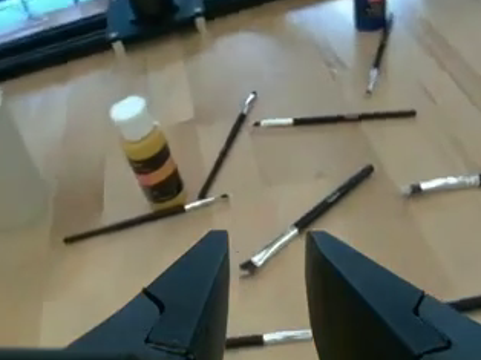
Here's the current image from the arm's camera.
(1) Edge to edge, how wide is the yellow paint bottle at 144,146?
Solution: ~0.031 m
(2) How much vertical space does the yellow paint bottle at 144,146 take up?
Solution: ~0.099 m
